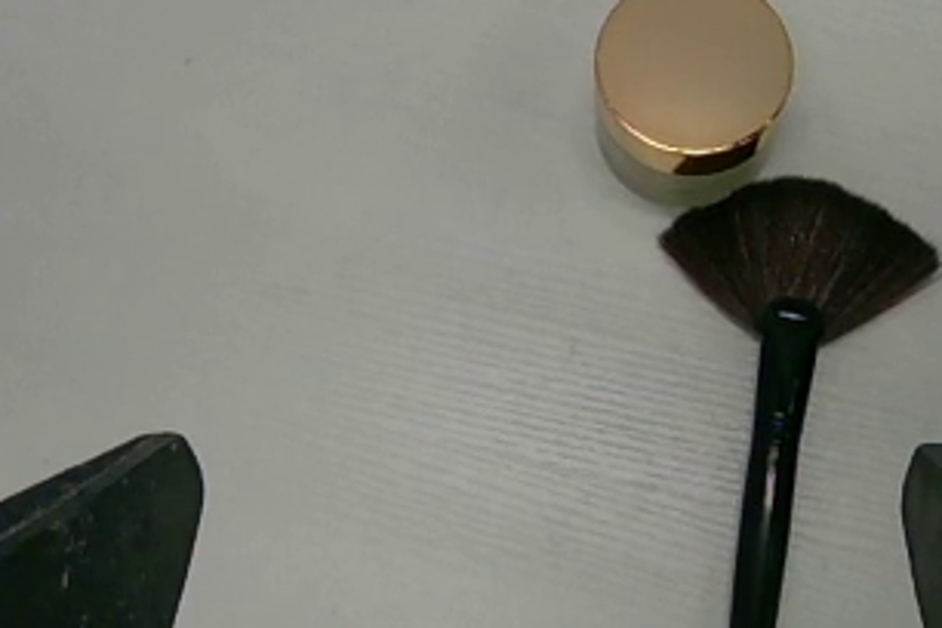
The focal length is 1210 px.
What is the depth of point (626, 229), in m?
0.365
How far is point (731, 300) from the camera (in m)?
0.353
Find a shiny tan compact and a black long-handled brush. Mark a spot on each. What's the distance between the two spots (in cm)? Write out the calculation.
Shiny tan compact: at (691, 60), depth: about 32.9 cm
Black long-handled brush: at (801, 260), depth: about 35.2 cm
Offset in the image plane: about 6.3 cm
Depth offset = 35.2 - 32.9 = 2.3 cm
Distance = sqrt(offset in the image plane^2 + depth offset^2) = sqrt(6.3^2 + 2.3^2) = 6.7 cm
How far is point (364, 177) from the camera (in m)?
0.371
